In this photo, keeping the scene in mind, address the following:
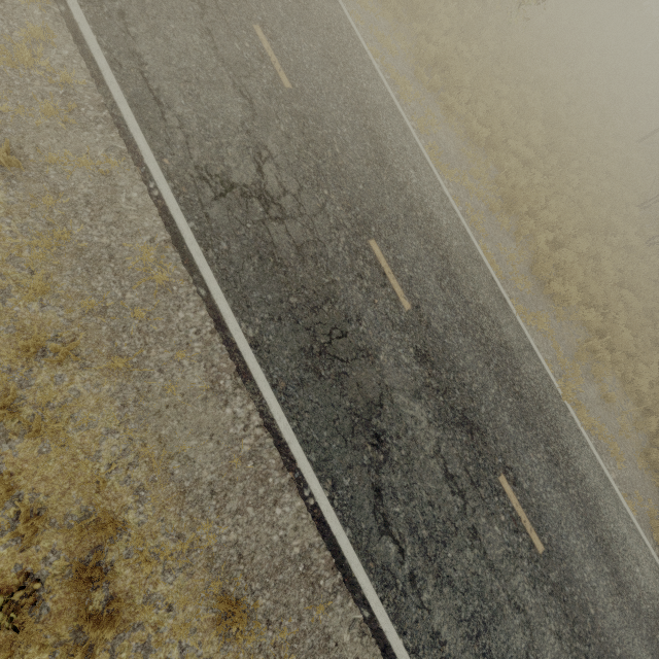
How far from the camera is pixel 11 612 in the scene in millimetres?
3451

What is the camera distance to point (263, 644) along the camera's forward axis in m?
4.66

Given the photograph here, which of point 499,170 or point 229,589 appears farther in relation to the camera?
point 499,170

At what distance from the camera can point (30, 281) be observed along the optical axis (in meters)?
4.70

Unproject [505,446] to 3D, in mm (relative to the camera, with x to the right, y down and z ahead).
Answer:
(3940, 2623, 7395)

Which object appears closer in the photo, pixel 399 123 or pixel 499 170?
pixel 399 123

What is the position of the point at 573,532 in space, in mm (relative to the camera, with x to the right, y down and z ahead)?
(5583, 4663, 7555)

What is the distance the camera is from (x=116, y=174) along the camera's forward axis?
5.65m

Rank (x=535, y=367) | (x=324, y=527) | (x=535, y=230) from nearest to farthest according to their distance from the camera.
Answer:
(x=324, y=527) < (x=535, y=367) < (x=535, y=230)

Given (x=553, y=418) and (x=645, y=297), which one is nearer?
(x=553, y=418)

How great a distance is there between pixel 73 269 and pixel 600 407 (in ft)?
44.2

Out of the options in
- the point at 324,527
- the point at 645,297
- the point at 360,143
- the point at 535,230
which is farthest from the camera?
the point at 645,297

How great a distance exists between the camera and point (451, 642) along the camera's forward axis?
222 inches

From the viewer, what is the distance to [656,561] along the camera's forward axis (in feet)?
28.7

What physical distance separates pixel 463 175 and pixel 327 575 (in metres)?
11.0

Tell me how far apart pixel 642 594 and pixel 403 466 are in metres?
7.57

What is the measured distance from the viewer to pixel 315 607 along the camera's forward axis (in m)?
5.09

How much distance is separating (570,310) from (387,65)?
32.1 ft

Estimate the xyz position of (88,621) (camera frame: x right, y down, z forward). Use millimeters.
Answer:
(-2728, 3298, 3723)

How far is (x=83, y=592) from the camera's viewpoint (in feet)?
12.3

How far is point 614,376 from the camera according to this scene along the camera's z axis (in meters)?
10.9

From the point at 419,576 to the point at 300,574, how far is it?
2164 millimetres

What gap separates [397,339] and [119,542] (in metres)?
5.58
